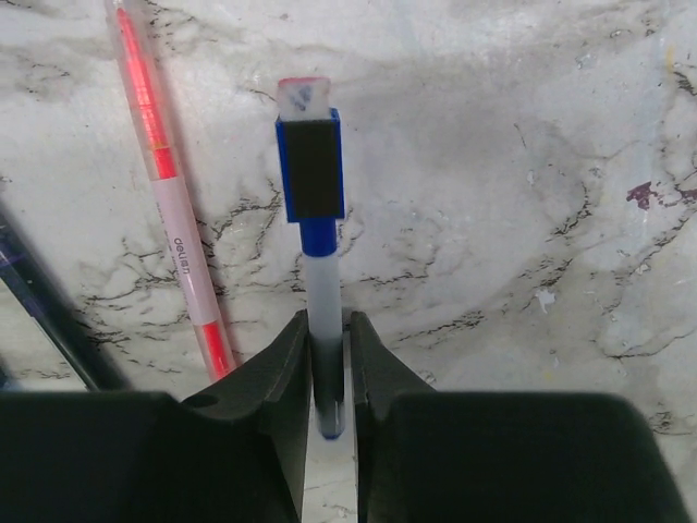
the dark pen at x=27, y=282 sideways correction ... Left: 3.9 inches
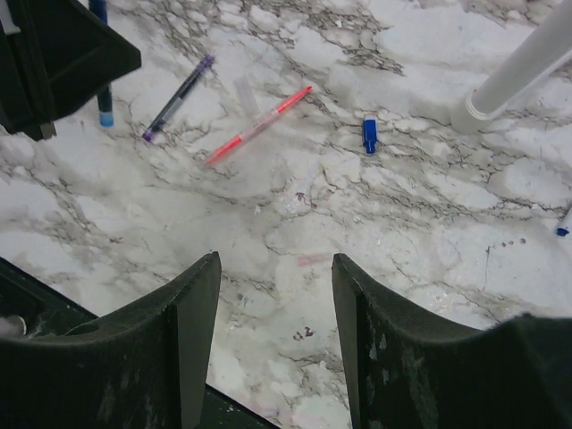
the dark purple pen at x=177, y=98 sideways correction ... Left: 4.4 inches
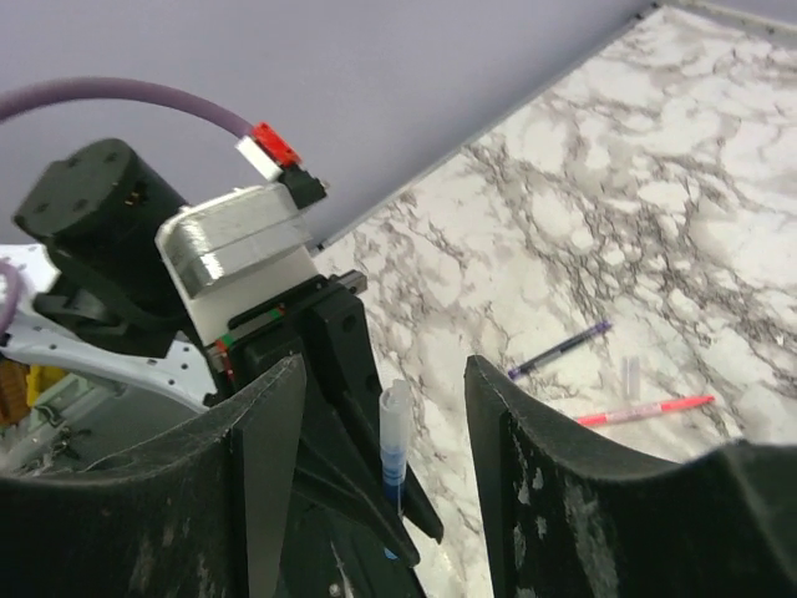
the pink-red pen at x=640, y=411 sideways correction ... Right: 8.9 inches
